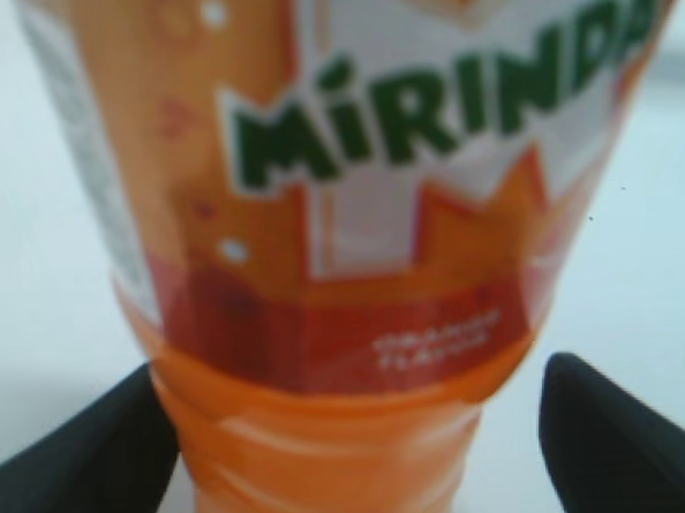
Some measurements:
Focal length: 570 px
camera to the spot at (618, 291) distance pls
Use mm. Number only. 228
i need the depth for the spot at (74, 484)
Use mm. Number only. 79
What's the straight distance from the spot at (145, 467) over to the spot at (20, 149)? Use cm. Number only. 20.6
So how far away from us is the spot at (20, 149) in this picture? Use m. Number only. 0.255
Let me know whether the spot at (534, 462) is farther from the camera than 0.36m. no
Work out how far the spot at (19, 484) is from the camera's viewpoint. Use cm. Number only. 7.7
